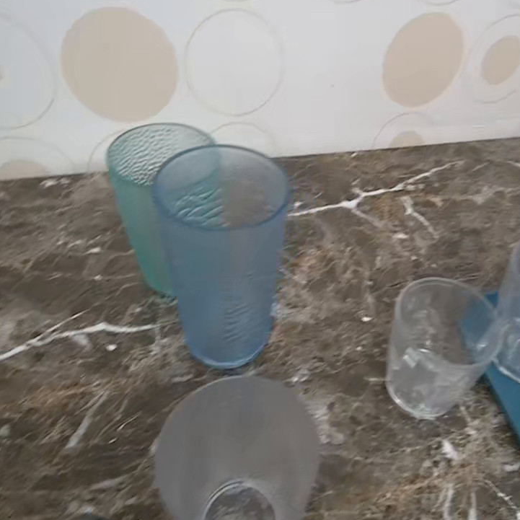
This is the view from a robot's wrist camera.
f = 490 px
the blue tumbler at (216, 247) width, estimated	73 millimeters
the blue tumbler at (216, 247) span	148 millimeters
the blue tumbler at (216, 247) to the teal tumbler at (139, 151) straight line	139 millimeters
